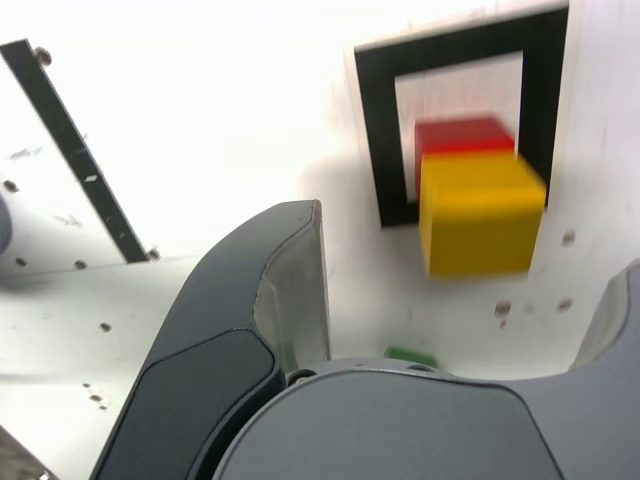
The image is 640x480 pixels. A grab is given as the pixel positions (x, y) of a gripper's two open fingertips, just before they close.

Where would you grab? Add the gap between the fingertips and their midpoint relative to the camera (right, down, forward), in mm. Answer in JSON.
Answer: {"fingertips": [[375, 216], [570, 177]], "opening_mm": 85, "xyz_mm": [68, -19, 177]}

